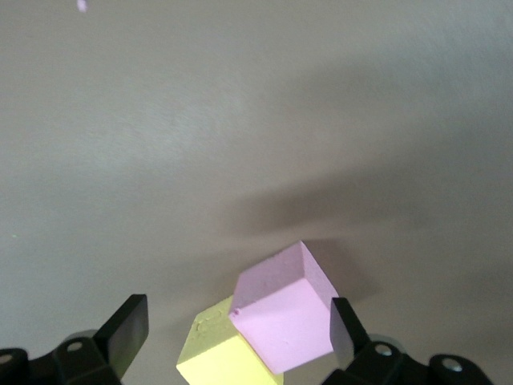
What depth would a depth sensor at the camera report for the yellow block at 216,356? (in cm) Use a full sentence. Along the camera's viewing axis, the yellow block at 216,356 is 22.2 centimetres out.
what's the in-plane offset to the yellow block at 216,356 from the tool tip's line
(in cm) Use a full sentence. To line the gripper up with the yellow block at 216,356, it should move 2.0 centimetres to the left and 5.8 centimetres down.
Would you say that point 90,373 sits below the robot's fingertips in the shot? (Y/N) Y.
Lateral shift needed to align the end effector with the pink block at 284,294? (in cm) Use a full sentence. The off-center distance of the pink block at 284,294 from the gripper centerline is 2.7 centimetres to the right.
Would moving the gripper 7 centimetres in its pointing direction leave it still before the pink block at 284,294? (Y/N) N
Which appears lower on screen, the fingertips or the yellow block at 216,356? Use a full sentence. The yellow block at 216,356 is lower in the shot.
